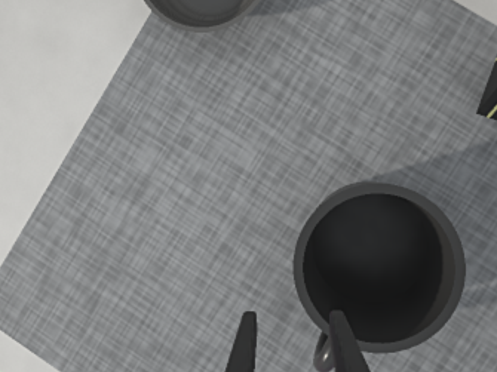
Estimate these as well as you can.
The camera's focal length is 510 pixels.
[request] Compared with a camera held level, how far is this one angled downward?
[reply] About 79 degrees
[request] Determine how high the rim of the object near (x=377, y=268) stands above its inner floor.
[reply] About 7.6 cm
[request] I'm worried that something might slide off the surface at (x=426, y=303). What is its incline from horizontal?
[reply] About 90 degrees
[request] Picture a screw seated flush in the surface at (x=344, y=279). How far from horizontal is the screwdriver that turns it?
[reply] About 90 degrees
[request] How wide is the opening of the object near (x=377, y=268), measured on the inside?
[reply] About 7.1 cm
